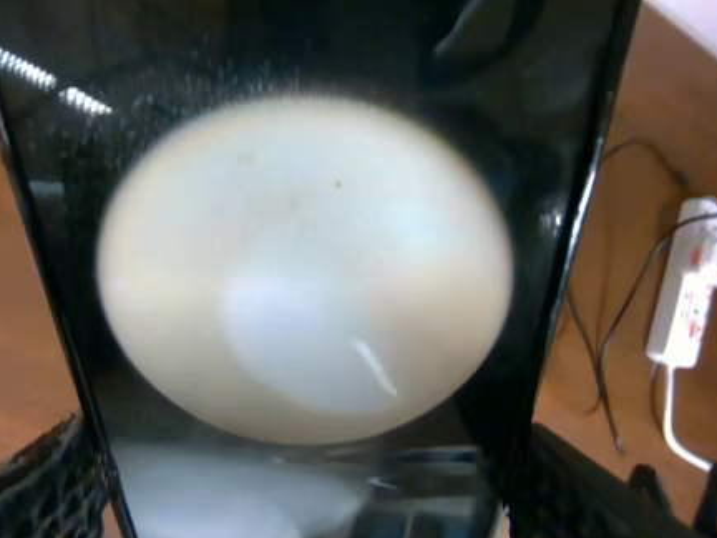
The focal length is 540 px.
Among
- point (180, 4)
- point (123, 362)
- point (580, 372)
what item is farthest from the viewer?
point (580, 372)

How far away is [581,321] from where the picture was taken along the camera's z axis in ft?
2.062

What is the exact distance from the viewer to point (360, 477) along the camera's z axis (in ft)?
0.294

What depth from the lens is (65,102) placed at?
0.194 feet

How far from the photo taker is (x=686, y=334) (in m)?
0.669

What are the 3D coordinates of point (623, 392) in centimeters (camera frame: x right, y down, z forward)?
(30.9, 14.5, 65.8)

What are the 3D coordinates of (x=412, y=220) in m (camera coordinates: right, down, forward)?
(0.007, -0.006, 0.068)

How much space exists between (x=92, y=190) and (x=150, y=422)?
3.8cm

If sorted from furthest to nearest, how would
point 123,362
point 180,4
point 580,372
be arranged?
point 580,372 → point 123,362 → point 180,4

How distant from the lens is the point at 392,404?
3.22 inches

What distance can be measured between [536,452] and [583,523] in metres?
0.014

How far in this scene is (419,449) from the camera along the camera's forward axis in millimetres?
88

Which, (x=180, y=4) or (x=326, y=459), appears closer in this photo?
(x=180, y=4)

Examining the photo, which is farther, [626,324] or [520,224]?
[626,324]

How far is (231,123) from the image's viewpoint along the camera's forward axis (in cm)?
6.1

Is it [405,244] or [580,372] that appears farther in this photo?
[580,372]

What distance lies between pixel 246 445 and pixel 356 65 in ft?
0.195

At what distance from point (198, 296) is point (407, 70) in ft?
0.127

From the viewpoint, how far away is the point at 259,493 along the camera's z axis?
91 millimetres

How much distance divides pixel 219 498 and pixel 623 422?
672 mm

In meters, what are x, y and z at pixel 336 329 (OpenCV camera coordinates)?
(-0.003, 0.008, 0.074)

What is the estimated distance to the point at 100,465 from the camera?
0.088 m
